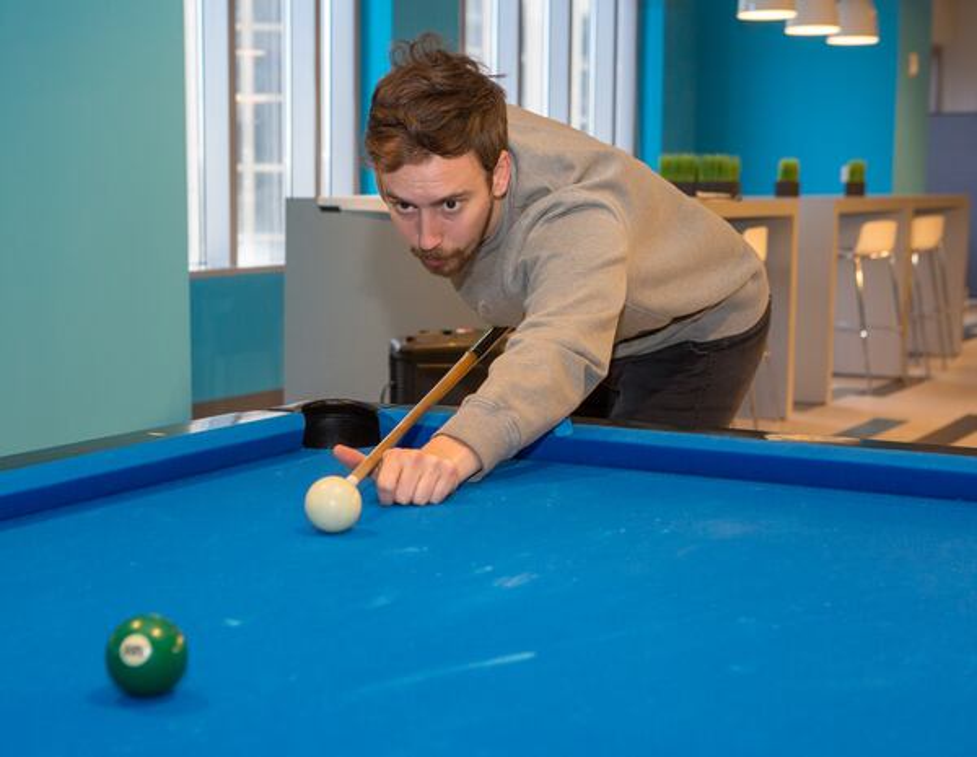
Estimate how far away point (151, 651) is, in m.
0.93
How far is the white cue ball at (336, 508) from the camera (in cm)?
138.9
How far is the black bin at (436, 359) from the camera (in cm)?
320.9
